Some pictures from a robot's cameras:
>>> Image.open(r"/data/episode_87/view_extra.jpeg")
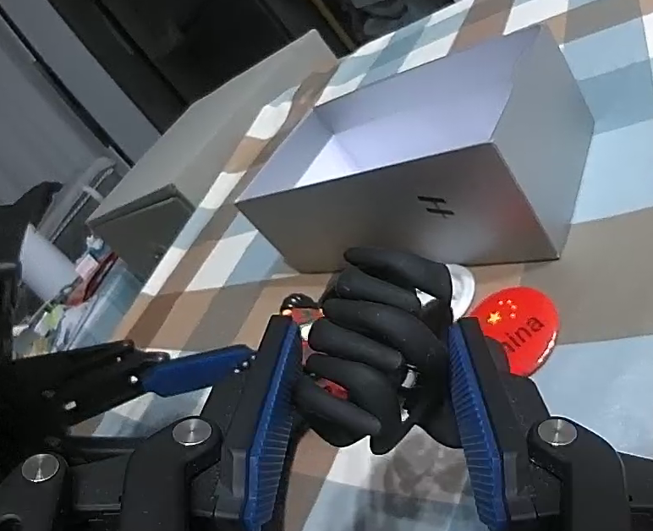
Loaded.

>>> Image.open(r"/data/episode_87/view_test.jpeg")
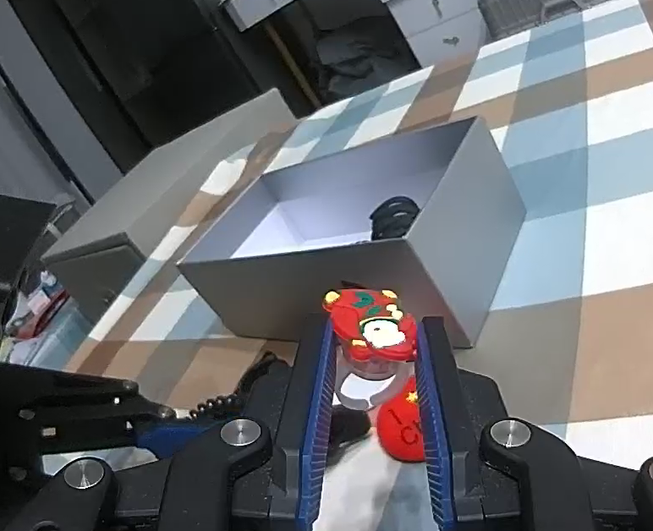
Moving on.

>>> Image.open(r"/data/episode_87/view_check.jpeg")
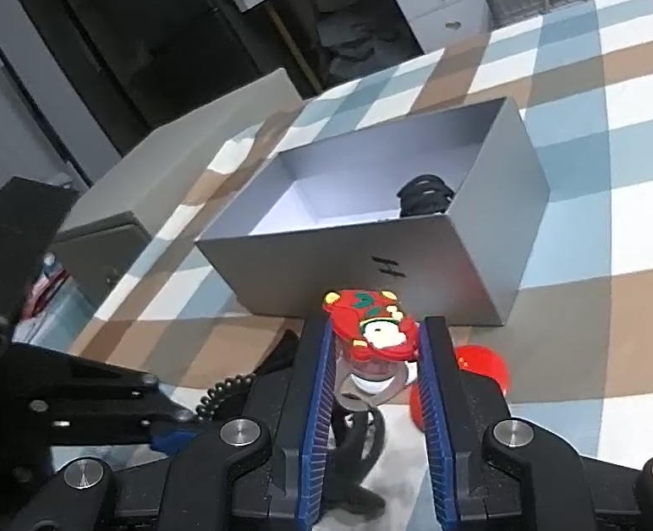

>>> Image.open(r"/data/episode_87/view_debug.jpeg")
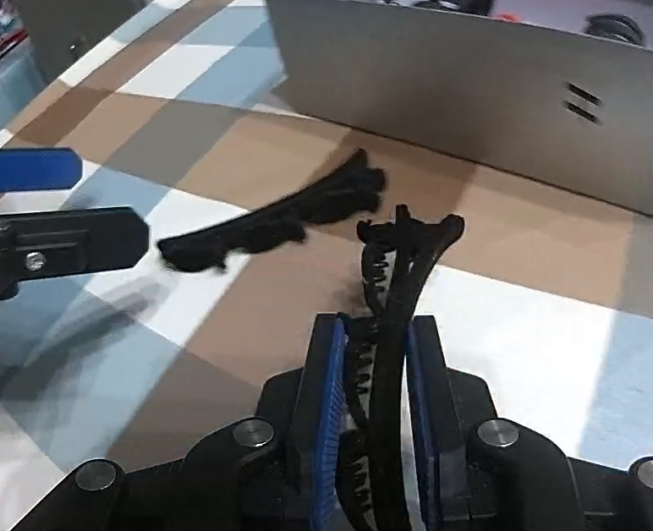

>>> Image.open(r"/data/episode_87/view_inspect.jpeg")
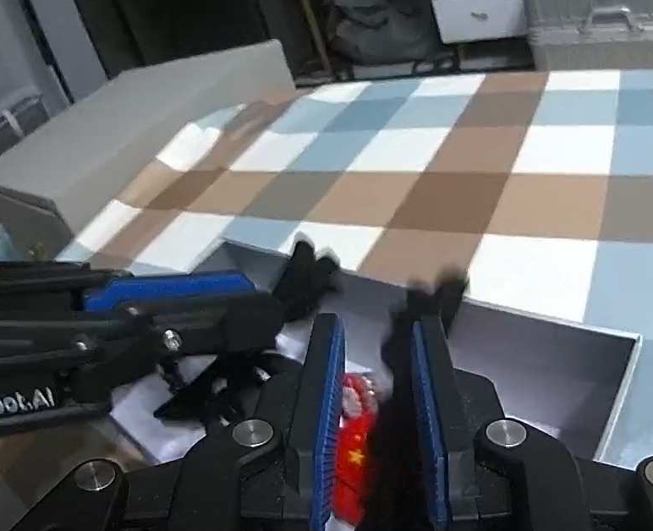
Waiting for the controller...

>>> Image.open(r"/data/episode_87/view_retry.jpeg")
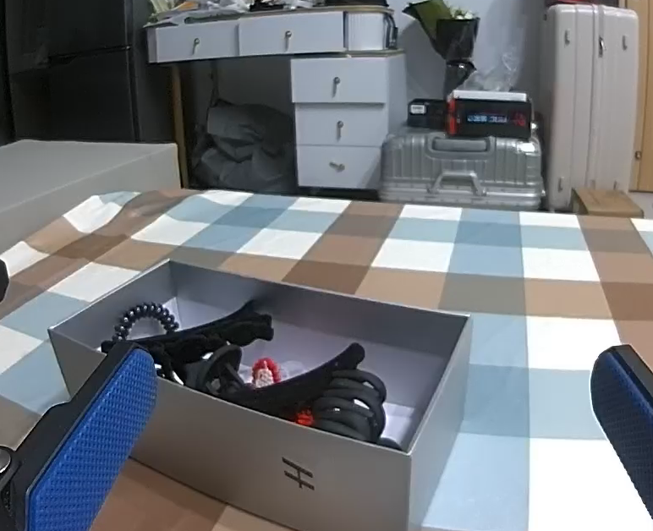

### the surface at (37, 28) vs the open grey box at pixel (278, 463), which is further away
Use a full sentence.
Given the surface at (37, 28) and the open grey box at pixel (278, 463), the farther one from the lens is the surface at (37, 28).

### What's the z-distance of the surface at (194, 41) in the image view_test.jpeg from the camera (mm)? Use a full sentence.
From where the picture was taken, the surface at (194, 41) in the image view_test.jpeg is about 2042mm away.

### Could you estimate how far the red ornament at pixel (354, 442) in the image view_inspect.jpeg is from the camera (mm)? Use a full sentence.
Seen from the camera, the red ornament at pixel (354, 442) in the image view_inspect.jpeg lies at a depth of 172mm.

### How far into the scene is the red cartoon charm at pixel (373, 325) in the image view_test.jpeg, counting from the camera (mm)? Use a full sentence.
The z-distance from the camera to the red cartoon charm at pixel (373, 325) in the image view_test.jpeg is 121mm.

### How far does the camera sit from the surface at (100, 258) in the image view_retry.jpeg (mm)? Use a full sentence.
The surface at (100, 258) in the image view_retry.jpeg has a depth from the camera of 470mm.

